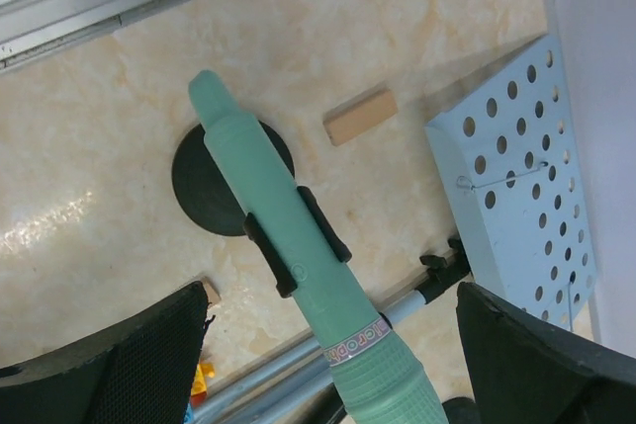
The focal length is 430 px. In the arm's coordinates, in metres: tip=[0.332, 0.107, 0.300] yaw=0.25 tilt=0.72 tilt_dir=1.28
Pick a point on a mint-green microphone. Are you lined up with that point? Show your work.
Mint-green microphone: pixel (391, 399)
Going straight down, the gripper lands at: (269, 239)
Error right in the image: about 0.039 m
Error up in the image: about -0.068 m
Image right, in the arm's axes = (cos(yaw), sin(yaw)) = (cos(0.25), sin(0.25)) = (0.969, 0.247)
Image up, in the arm's axes = (-sin(yaw), cos(yaw)) = (-0.247, 0.969)
Move = error right * image right + error up * image up = 0.039 * (0.969, 0.247) + (-0.068) * (-0.247, 0.969) = (0.055, -0.056) m
Target = tip + move = (0.332, 0.107) + (0.055, -0.056) = (0.387, 0.051) m
Length of the move = sqrt(0.055^2 + (-0.056)^2) = 0.078 m
Lined up (within 0.02 m)? 0.078 >= 0.02, so no
